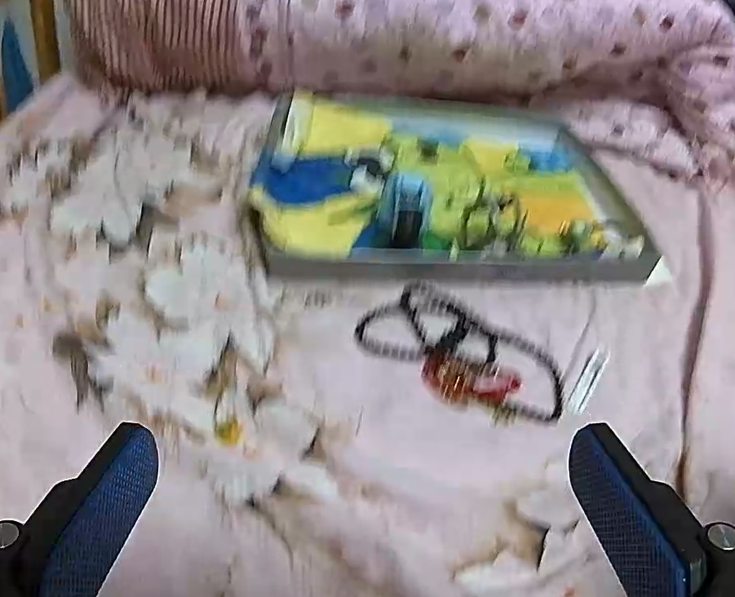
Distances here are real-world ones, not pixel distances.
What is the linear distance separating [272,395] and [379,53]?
40.8 centimetres

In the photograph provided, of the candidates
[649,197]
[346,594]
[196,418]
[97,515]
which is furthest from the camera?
[649,197]

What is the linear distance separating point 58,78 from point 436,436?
0.63 metres

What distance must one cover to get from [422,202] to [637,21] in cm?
37.4

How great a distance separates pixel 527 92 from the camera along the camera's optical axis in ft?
1.98

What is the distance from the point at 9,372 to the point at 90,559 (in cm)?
27.1

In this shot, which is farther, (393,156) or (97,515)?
(393,156)

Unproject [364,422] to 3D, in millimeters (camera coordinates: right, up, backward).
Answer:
(-2, -74, -291)

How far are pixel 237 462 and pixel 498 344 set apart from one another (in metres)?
0.20

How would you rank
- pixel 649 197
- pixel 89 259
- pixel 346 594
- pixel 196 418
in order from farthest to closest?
1. pixel 649 197
2. pixel 89 259
3. pixel 196 418
4. pixel 346 594

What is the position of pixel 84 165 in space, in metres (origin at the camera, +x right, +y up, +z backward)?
(-0.287, 0.133, -0.439)

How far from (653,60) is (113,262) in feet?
2.21

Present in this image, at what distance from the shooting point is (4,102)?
1.568ft

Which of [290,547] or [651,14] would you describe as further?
[651,14]

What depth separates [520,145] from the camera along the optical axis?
0.56 metres

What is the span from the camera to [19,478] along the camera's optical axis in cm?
22.1

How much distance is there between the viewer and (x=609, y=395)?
326 millimetres

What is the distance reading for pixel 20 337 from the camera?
28.8cm

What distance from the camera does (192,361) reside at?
30.5cm

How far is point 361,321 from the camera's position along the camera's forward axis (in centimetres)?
34.9

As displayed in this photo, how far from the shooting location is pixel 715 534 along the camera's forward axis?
0.06 metres

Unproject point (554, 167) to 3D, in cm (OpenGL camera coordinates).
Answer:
(21.7, 15.1, -54.0)

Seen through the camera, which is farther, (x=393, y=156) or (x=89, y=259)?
(x=393, y=156)
